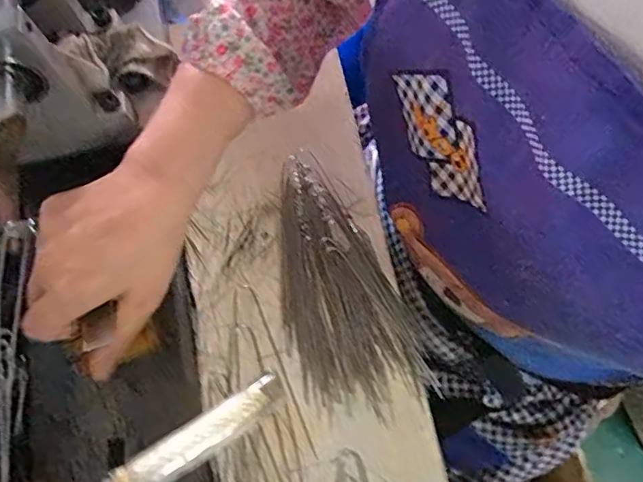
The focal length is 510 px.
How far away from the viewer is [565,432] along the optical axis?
410 mm

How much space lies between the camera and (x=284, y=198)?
0.424m

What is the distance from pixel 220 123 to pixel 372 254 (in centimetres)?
15.7

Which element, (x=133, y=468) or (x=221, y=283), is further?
(x=221, y=283)

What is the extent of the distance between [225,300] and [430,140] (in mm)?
218

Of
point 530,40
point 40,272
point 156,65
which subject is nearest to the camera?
point 530,40

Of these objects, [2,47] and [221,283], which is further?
[221,283]

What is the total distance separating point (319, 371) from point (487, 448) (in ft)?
0.547

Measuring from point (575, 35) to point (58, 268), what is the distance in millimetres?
290

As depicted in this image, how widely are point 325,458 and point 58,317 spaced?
0.200 metres

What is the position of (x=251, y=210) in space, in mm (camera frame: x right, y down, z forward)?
(-58, -26, 427)

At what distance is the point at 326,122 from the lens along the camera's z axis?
17.27 inches

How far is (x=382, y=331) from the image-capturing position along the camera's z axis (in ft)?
1.276

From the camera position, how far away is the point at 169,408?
0.373m

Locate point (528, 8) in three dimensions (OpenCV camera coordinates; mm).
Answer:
(76, -86, 185)

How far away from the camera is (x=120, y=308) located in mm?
320

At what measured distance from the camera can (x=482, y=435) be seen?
16.60 inches

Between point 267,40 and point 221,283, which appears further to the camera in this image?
point 221,283

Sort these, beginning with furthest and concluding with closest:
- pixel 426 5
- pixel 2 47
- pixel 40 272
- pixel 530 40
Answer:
pixel 40 272 > pixel 2 47 > pixel 426 5 > pixel 530 40

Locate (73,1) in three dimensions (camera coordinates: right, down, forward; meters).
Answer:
(-0.167, -0.162, 0.352)

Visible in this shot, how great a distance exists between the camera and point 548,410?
410mm

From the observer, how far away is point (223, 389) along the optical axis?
383 millimetres

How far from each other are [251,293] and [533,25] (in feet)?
0.932
